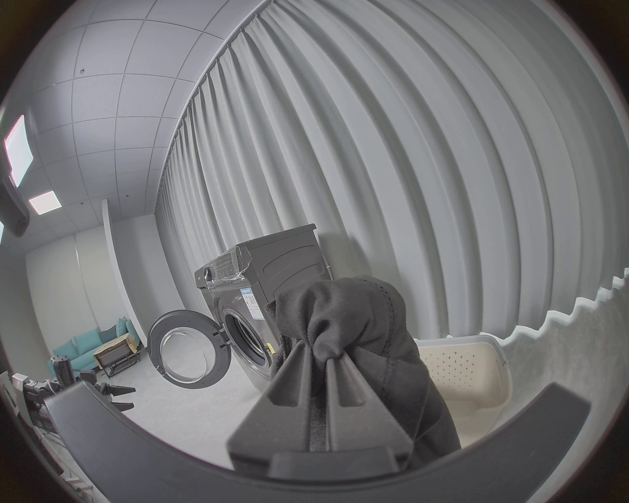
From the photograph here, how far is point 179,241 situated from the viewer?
2352mm

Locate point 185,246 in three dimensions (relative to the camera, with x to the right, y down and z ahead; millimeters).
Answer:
(-1963, -69, 2189)

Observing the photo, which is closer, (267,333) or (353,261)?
(267,333)

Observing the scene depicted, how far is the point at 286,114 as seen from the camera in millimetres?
825

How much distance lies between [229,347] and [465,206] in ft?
4.279

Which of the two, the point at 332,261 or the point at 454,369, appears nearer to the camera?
the point at 454,369

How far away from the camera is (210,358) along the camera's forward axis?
71.1cm

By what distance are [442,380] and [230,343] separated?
977mm

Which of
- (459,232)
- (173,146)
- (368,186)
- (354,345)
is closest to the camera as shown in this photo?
(354,345)

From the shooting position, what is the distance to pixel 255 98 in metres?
0.915

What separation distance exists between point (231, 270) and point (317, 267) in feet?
1.167

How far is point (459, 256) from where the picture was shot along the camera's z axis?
59.0cm

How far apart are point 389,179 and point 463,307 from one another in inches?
26.93

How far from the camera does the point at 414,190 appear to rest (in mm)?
642

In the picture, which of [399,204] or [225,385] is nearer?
[399,204]

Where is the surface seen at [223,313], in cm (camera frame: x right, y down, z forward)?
(-42.2, 29.0, 69.9)

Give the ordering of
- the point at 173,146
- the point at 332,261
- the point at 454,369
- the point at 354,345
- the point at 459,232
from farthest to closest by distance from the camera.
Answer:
1. the point at 173,146
2. the point at 332,261
3. the point at 459,232
4. the point at 454,369
5. the point at 354,345

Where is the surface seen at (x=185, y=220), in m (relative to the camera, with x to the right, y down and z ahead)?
(-1.741, -0.406, 1.936)

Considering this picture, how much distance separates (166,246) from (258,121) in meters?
3.711

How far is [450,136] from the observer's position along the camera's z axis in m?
0.489

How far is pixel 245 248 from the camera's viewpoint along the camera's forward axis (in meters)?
0.482

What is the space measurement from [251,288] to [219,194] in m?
1.264

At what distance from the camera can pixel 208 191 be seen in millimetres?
1497
